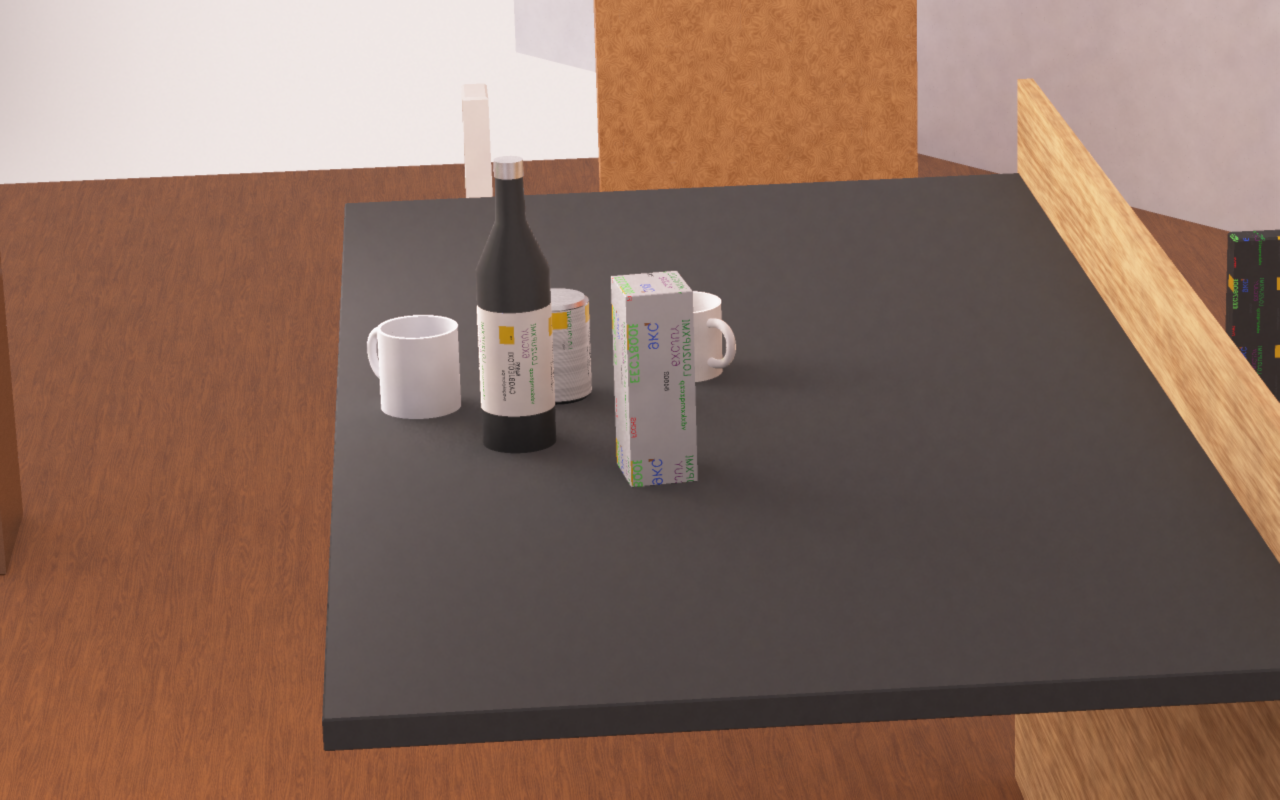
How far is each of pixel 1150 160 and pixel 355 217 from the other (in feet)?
11.41

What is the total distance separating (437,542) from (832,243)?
1.10 metres

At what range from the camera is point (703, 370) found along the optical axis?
390.0 centimetres

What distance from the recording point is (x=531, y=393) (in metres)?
3.67

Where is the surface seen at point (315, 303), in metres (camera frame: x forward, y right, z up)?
(7.287, -0.657, 0.195)

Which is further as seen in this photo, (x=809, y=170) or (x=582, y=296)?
(x=809, y=170)

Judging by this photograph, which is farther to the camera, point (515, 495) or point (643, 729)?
point (515, 495)

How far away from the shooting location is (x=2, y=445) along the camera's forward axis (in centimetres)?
587.9

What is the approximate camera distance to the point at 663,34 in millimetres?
6596

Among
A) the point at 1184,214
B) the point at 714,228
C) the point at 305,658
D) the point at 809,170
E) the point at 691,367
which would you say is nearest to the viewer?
the point at 691,367

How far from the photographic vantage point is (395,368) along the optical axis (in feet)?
12.46

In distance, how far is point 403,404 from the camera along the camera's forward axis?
380.5 centimetres

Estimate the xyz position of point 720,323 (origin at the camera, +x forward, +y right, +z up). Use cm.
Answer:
(387.3, 8.7, 8.2)

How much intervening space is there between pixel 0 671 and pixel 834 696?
2.65 metres

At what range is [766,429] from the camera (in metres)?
3.74

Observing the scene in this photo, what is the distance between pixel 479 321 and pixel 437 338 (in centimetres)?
12.6

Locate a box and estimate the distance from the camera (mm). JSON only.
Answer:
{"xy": [654, 378], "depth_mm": 3551}

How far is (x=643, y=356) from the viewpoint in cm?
354.1
